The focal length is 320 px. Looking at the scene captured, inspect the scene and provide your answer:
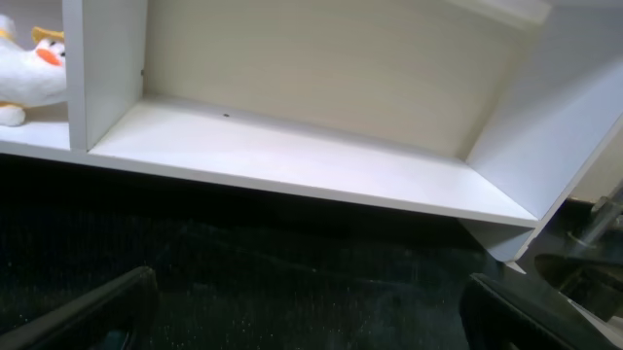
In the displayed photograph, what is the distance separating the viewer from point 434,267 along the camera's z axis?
395mm

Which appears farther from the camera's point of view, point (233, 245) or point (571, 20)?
point (571, 20)

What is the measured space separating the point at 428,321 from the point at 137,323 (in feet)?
1.001

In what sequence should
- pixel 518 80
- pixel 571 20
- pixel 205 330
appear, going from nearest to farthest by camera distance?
pixel 205 330 → pixel 571 20 → pixel 518 80

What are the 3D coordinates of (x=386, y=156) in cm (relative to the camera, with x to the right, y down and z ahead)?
(10.9, -3.2, 46.2)

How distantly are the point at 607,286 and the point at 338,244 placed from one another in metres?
0.438

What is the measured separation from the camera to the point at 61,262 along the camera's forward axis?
26.4 cm

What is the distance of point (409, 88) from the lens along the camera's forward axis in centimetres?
51.7

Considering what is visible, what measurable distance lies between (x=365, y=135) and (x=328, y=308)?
0.318 metres

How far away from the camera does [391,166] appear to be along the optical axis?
432mm

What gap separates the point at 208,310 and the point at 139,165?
0.137 m

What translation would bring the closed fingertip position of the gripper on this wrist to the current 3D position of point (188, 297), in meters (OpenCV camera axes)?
(-0.106, 0.072, 0.172)

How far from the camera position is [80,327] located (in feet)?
0.213

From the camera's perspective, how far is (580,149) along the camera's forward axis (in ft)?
1.272

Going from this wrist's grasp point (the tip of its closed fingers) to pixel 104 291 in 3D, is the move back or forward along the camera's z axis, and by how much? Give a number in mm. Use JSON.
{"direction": "back", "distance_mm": 23}

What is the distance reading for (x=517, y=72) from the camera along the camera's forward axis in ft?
1.654

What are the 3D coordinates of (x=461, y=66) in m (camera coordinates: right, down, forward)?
(0.242, -0.181, 0.510)

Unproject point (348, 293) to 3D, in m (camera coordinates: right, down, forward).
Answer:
(0.038, 0.117, 0.323)

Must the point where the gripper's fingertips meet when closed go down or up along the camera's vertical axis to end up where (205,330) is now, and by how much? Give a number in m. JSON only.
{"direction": "down", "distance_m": 0.091}

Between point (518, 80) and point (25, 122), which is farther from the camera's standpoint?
point (518, 80)

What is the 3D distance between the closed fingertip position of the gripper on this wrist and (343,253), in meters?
0.283

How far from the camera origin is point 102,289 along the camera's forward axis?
76mm

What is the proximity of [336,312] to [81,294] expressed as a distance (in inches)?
8.36

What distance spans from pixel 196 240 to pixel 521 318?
0.306 meters

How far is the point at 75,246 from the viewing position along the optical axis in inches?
11.02

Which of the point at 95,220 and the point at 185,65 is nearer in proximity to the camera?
the point at 95,220

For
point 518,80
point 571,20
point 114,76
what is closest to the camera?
point 114,76
